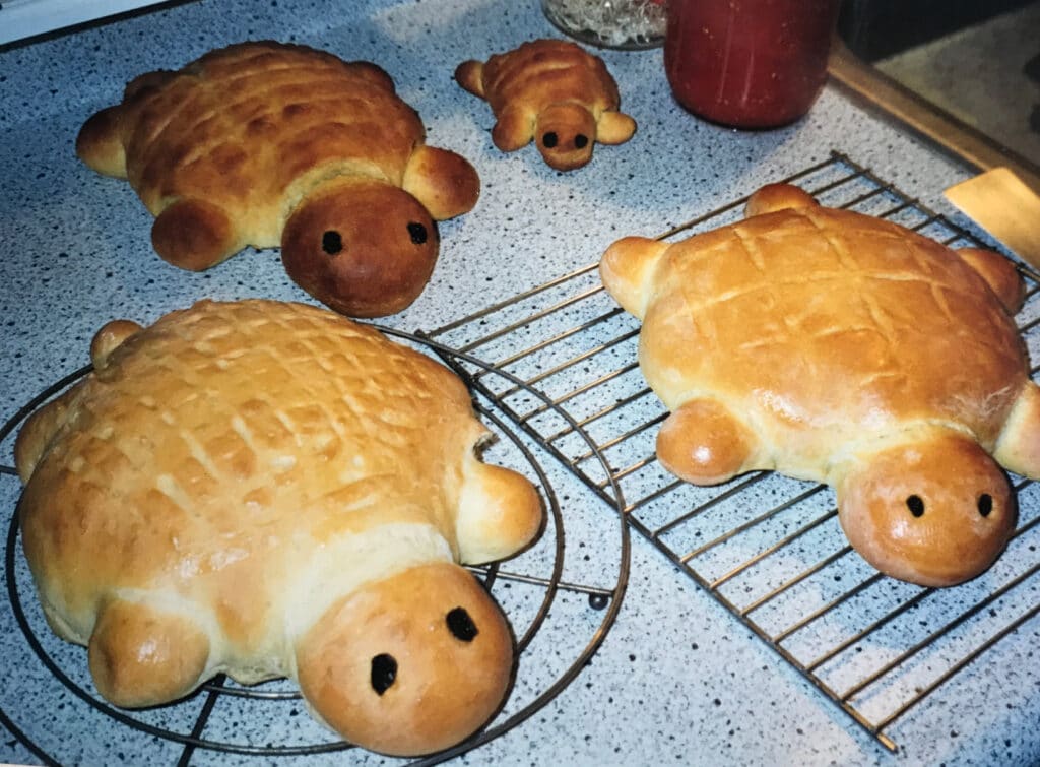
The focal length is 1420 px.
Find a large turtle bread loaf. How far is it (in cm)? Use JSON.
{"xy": [277, 520], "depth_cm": 67.2}
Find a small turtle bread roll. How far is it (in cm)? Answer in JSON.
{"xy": [549, 100], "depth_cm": 101.6}
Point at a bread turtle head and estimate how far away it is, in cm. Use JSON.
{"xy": [408, 659], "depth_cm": 64.4}
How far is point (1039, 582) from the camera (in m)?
0.767
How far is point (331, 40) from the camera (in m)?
1.134
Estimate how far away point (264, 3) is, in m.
1.094
